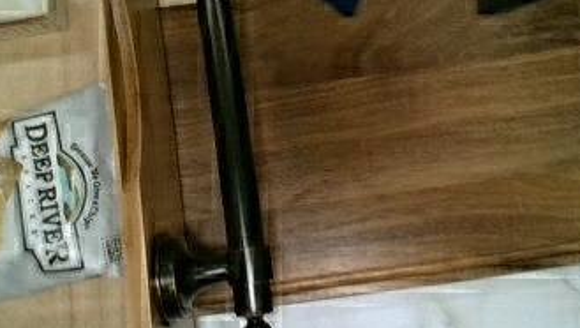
Compared with the spot at pixel [201, 290], the brown board at [422, 152] is farther from the lens by 7.1 centimetres.
Measured from the camera, the spot at pixel [256, 138] is 38.6 centimetres away.
The depth of the spot at pixel [337, 57] is 39.2 centimetres.
